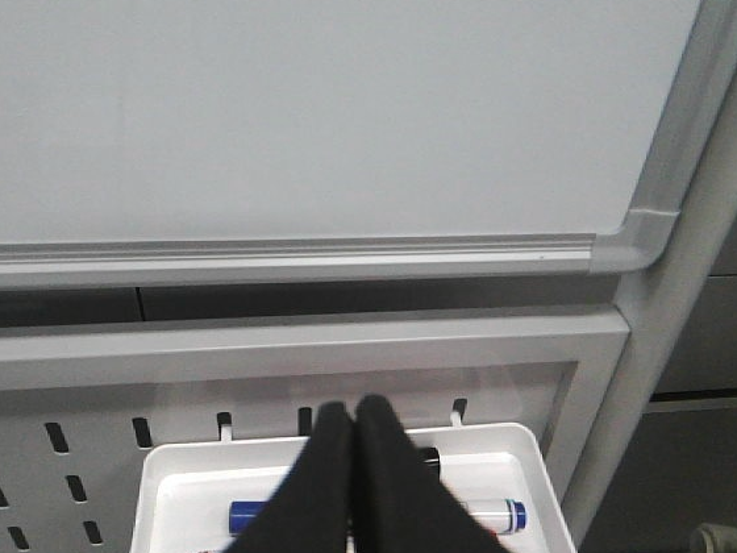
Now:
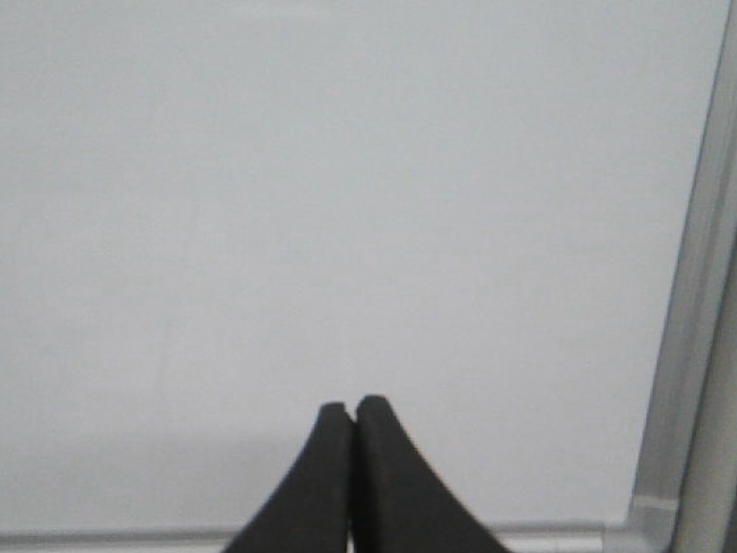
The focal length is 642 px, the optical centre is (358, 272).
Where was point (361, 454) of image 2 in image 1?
on the gripper
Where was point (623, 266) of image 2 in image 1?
out of view
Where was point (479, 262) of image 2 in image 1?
out of view
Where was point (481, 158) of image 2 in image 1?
out of view
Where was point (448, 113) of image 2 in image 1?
out of view
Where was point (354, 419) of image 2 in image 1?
on the gripper
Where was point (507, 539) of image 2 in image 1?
[492, 253]
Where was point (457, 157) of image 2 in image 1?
out of view
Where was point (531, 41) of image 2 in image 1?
out of view
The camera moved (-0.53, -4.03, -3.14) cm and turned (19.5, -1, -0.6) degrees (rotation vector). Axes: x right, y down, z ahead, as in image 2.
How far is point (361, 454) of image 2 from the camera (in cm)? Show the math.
Match in image 1: it moves with the camera, so can't triangulate
Depth ≈ 9.3 cm
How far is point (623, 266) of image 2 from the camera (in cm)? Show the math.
Match in image 1: out of view, so can't triangulate
Depth ≈ 31.3 cm
